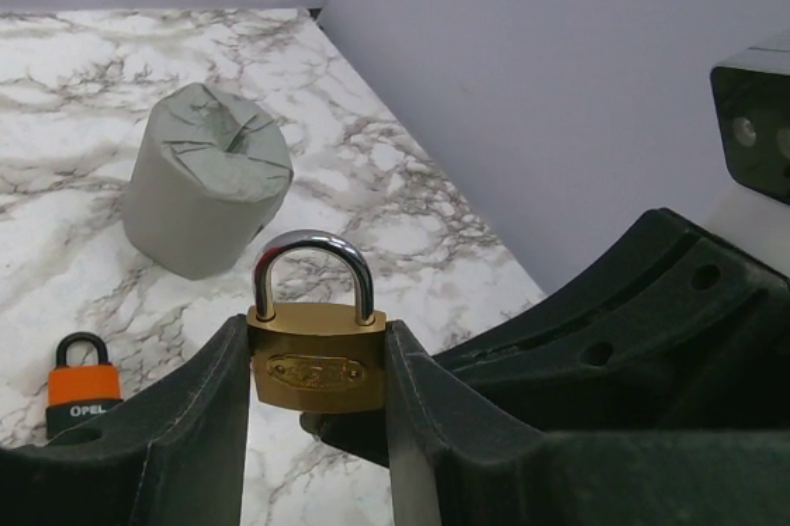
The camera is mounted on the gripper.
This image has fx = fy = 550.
Operator: Does the brass padlock located at (316, 350) fit in 6.8 cm of space side to side? (yes/no)
Robot: yes
Operator: Of the brass padlock located at (316, 350) and the orange padlock located at (82, 393), which sits deeper in the scene?
Robot: the orange padlock
